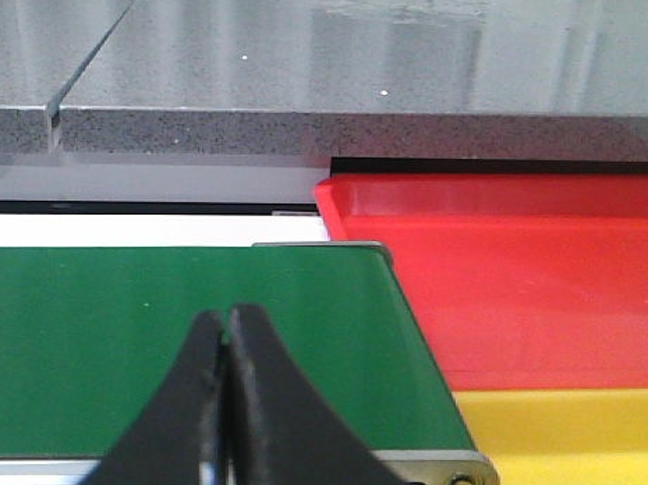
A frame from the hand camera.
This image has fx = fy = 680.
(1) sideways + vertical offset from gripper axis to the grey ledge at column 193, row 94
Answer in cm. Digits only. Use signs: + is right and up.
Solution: -2.4, -5.6
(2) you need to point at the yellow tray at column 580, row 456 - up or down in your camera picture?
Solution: down
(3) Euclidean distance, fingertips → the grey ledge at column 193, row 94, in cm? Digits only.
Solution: 43.0
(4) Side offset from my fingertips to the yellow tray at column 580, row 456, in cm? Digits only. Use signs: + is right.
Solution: 16.6
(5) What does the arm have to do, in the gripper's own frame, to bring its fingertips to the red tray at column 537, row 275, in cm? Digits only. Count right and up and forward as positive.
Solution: 21.8, -16.2, 32.3
